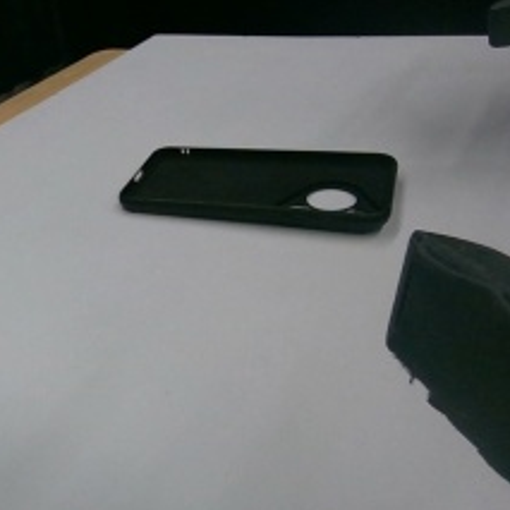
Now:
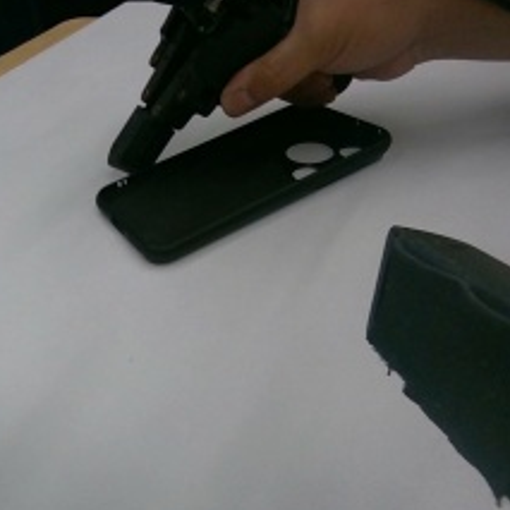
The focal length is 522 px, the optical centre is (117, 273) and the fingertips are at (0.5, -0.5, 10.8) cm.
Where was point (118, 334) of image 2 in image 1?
[141, 342]
